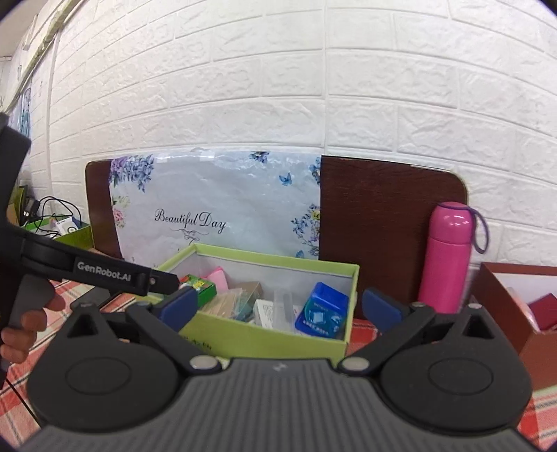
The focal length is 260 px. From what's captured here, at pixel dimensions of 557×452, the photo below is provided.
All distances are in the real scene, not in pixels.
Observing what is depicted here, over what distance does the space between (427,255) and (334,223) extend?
0.458 ft

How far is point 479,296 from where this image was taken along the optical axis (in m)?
0.290

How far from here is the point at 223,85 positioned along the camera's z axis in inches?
15.29

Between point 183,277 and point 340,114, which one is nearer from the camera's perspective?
point 340,114

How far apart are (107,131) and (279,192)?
49.7 cm

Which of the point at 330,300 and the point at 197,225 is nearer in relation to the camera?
the point at 330,300

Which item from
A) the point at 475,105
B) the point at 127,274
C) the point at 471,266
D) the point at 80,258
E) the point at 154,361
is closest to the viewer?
the point at 154,361

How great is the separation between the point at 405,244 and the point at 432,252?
0.171ft

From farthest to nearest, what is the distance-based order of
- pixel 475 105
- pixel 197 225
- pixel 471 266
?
pixel 197 225 → pixel 471 266 → pixel 475 105

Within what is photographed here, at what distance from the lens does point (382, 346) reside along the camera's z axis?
63 mm

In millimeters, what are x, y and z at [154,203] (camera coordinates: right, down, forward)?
(-252, -44, 479)

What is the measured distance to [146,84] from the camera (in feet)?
1.456

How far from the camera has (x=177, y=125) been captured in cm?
44.2

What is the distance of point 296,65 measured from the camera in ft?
1.116

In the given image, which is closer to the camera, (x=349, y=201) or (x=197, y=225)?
(x=349, y=201)

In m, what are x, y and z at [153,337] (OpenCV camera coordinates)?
(-0.037, 0.033, 0.065)

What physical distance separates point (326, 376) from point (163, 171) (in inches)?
18.84

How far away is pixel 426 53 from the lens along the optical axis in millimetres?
266

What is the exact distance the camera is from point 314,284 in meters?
0.386

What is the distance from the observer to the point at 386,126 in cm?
32.3

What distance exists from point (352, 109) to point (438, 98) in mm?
131

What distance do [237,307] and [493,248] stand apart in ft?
1.334

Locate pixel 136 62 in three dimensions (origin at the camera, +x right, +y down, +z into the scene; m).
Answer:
(-0.325, -0.371, 0.438)
